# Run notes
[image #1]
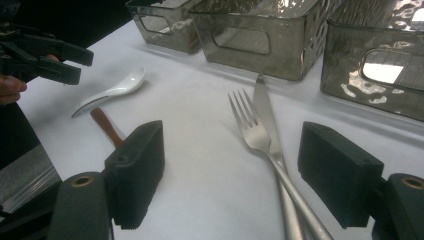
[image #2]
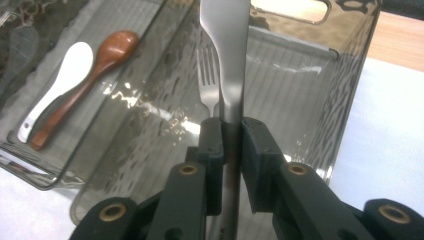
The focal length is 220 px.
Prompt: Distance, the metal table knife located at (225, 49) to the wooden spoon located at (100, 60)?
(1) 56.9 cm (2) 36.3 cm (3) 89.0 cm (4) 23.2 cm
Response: 4

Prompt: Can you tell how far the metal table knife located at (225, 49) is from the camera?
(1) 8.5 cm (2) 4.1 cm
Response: 1

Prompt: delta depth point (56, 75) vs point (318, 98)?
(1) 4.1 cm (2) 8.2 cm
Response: 1

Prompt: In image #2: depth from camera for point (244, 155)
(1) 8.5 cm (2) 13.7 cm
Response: 1

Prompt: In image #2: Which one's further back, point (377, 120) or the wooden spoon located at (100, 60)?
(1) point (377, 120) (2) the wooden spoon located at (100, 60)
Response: 2

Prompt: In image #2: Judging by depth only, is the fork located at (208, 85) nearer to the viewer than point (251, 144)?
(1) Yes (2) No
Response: 2

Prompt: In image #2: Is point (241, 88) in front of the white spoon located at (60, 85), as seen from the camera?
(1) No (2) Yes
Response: 2

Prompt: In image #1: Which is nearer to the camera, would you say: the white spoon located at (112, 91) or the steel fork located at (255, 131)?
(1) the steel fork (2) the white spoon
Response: 1

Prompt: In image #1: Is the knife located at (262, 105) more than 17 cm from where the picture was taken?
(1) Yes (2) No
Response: 1

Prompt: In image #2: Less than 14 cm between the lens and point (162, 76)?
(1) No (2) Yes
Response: 1

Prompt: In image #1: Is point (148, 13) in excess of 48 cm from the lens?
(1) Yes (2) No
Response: 2

